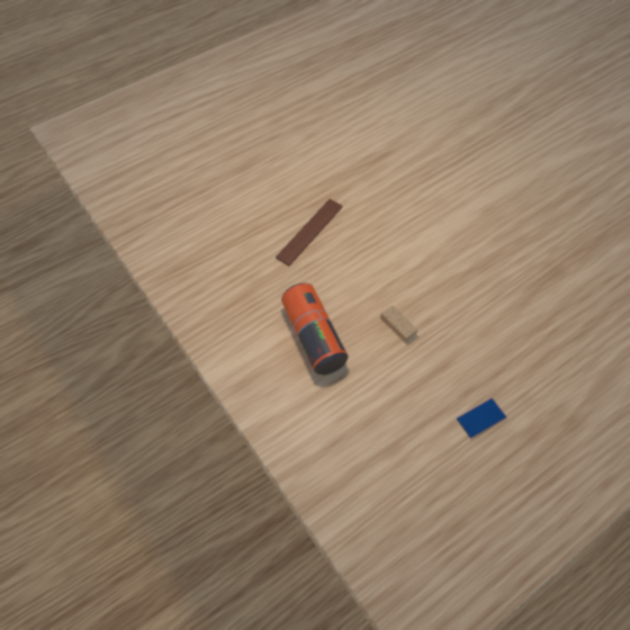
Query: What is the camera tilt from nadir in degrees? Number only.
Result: 31
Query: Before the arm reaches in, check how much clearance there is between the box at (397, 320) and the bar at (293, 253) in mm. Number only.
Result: 169
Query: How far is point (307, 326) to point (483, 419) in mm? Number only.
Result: 274
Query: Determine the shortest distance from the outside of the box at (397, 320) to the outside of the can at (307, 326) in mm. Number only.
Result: 79
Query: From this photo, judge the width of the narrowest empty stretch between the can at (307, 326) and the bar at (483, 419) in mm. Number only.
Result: 169
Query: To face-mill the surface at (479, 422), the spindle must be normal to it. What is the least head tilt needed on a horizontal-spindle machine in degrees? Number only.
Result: 90
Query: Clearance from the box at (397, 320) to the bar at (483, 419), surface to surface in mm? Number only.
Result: 134
